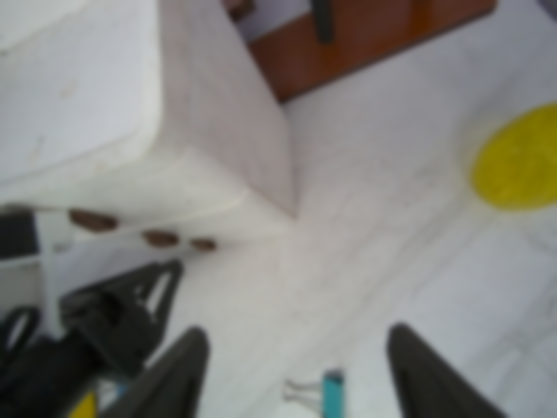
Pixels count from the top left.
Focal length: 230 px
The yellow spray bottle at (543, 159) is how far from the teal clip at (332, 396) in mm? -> ~313 mm
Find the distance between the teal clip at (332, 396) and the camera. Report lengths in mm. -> ~278 mm
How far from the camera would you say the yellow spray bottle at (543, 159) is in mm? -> ~188 mm
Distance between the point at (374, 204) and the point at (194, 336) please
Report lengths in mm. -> ~293 mm
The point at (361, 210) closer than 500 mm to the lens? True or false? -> true
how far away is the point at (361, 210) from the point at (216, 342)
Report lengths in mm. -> ~285 mm
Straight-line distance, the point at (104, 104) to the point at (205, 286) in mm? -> ~287 mm
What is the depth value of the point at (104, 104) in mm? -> ~180 mm
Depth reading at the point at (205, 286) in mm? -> ~395 mm
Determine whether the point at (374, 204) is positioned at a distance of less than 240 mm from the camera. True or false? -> false
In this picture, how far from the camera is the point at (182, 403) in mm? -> ~82 mm
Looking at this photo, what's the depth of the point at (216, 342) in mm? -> ~364 mm
